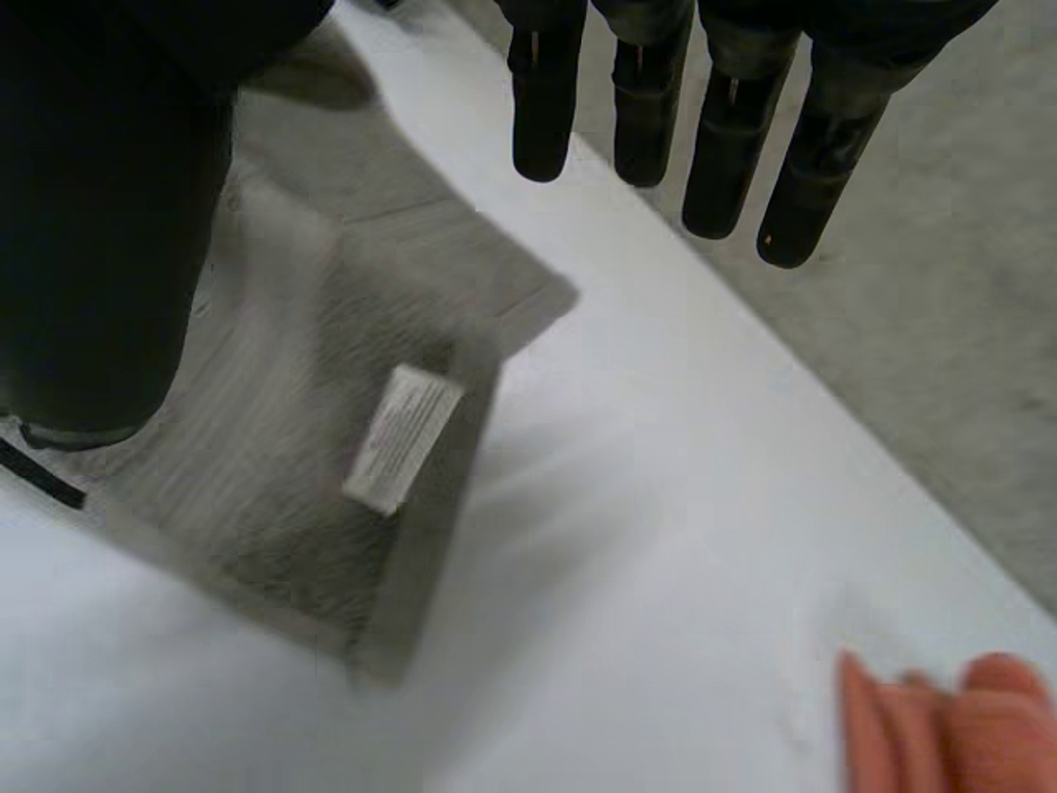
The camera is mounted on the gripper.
Q: Jaw opening for the white label at x=402, y=436, in millimetres?
A: about 26 mm
Q: At what distance from the camera does the white label at x=402, y=436 appear, in millimetres?
A: about 260 mm
